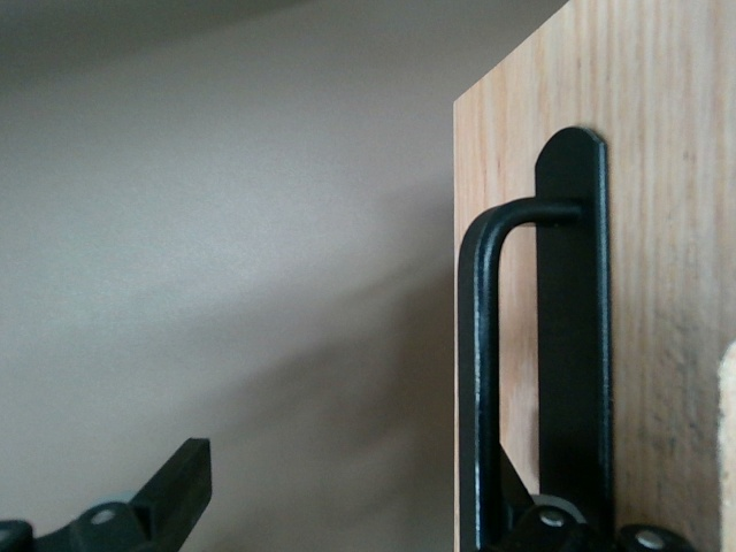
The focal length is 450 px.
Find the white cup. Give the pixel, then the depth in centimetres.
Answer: I can't tell, because I don't see any white cup.
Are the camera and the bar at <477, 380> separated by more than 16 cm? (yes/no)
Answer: No.
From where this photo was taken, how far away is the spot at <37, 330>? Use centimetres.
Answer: 30.8 cm.
